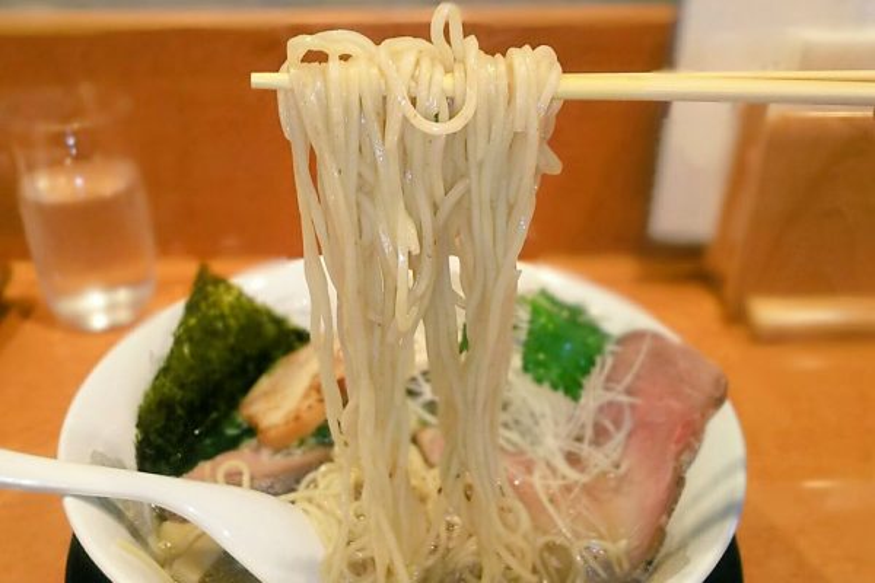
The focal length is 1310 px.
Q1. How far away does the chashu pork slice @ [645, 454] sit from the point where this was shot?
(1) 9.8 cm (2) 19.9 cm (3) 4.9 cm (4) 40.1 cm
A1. 4

